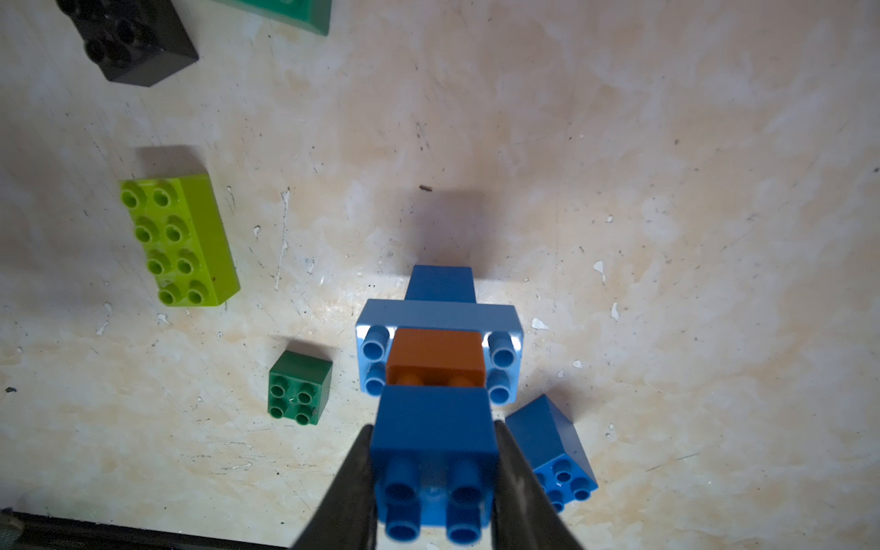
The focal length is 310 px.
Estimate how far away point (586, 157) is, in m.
0.145
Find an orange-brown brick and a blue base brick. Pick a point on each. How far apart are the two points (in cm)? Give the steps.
Orange-brown brick: pixel (432, 358), depth ≈ 10.0 cm
Blue base brick: pixel (542, 430), depth ≈ 17.7 cm
Offset across the image ≈ 8.8 cm
Depth offset = 17.7 - 10.0 = 7.7 cm
Total distance = √(offset across the image² + depth offset²) = √(8.8² + 7.7²) = 11.7 cm
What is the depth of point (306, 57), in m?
0.139
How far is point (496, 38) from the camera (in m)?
0.131
